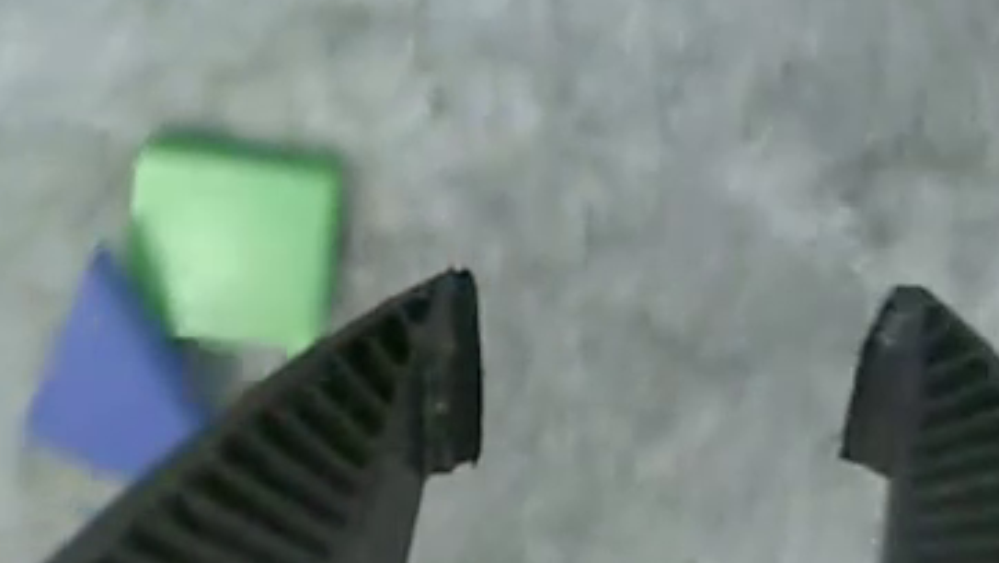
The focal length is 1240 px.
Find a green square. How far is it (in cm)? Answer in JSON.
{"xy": [235, 224], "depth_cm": 22.8}
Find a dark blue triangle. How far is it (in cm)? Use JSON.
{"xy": [114, 407], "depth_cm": 23.4}
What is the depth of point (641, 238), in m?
0.243
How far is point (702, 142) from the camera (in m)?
0.239
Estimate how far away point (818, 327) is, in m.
0.251
